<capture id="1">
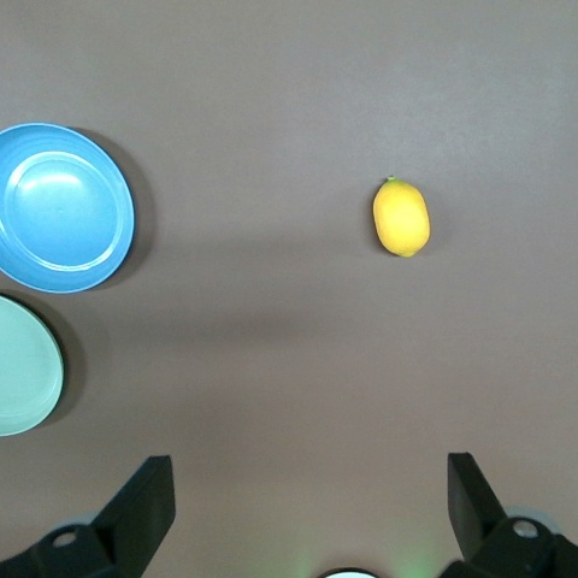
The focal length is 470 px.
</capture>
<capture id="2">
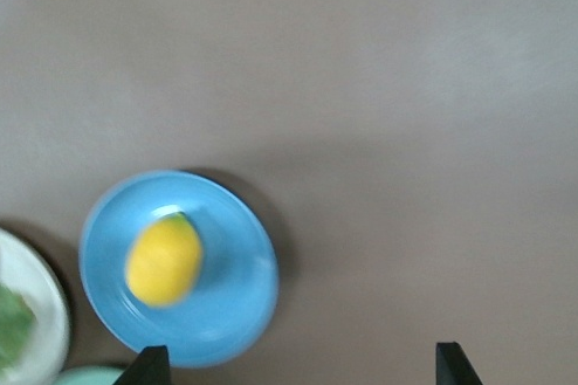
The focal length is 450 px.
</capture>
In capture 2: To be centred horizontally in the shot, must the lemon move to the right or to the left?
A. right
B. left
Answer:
A. right
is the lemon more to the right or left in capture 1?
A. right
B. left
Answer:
A. right
